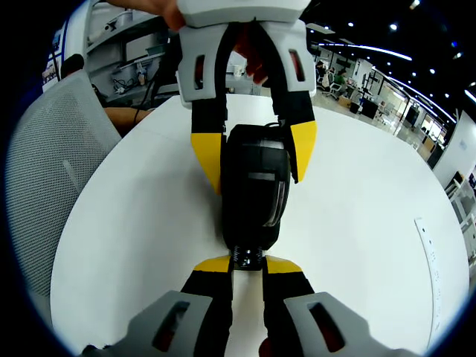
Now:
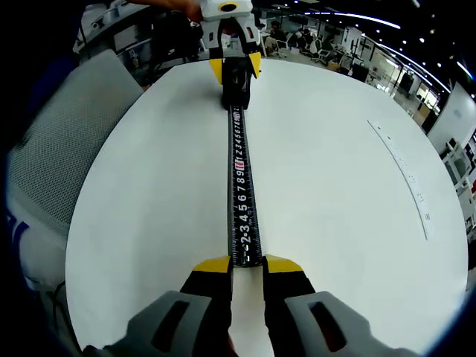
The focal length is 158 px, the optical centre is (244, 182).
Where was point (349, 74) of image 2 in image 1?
[359, 110]
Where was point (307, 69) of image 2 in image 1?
[339, 121]
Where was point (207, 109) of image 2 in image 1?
[192, 235]
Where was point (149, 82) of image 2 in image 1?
[150, 106]
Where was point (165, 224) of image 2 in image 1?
out of view
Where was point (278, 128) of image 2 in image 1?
hidden
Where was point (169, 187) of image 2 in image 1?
out of view
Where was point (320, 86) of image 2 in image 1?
[362, 159]
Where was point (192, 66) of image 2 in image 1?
hidden
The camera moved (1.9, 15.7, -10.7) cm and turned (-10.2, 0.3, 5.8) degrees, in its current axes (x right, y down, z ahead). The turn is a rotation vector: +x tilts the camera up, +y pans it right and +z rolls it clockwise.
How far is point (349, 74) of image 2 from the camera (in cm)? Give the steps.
Match in image 1: (359, 110)
Lens distortion: too large to triangulate
Depth: about 295.8 cm
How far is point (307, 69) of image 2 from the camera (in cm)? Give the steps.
Match in image 1: (339, 121)
Lens distortion: too large to triangulate
Depth: about 45.8 cm
